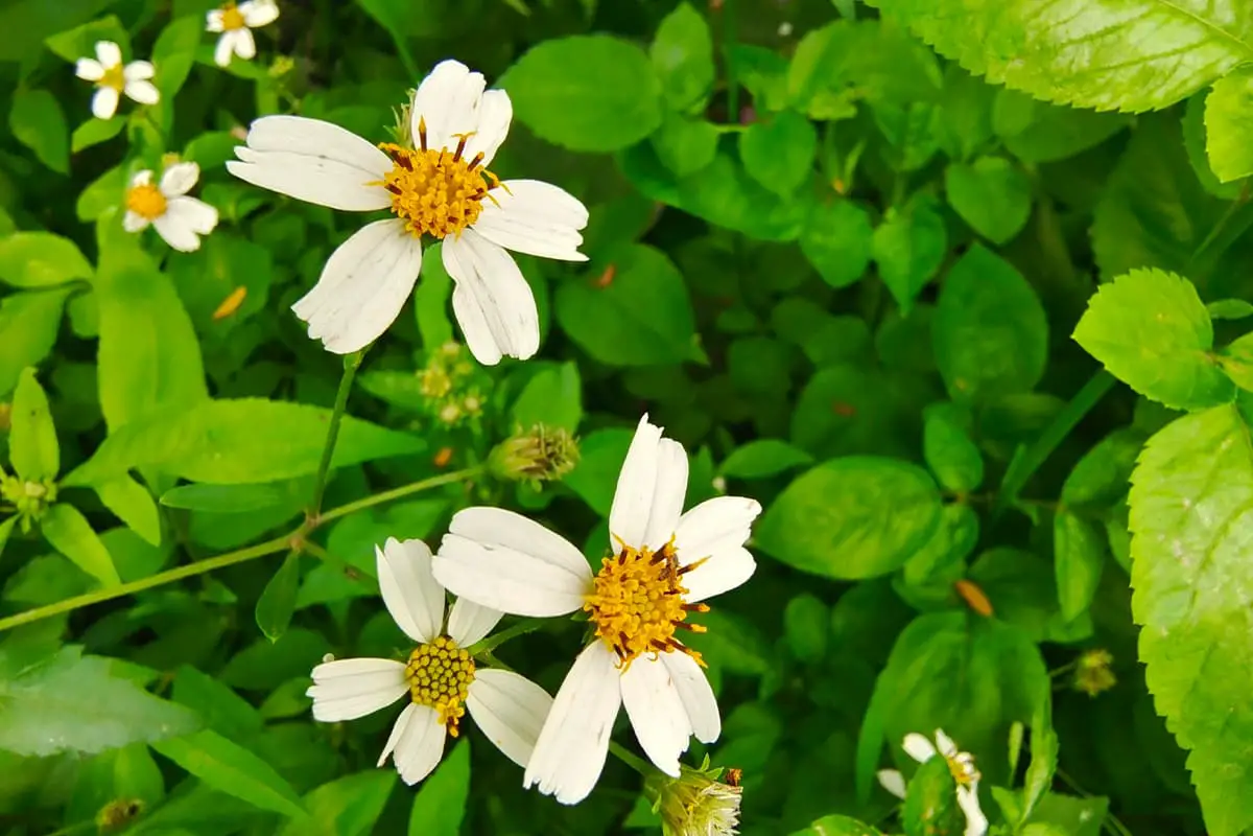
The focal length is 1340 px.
Prompt: Width across the white daisy-like flower at column 615, row 610, please. Give it in cm.
Response: 3.5cm

Prompt: Need the white petal at column 313, row 163's length. Give it in cm.
Response: 1.4cm

Prompt: I need the length of the green leaf at column 851, row 517. Give it in cm.
Response: 2.1cm

Prompt: Which has the larger distance to the camera, the white petal at column 313, row 163 or the green leaf at column 851, row 517?
Response: the green leaf

Prompt: To pick up the green leaf at column 851, row 517, how wide is it across (cm)?
Response: 1.4cm

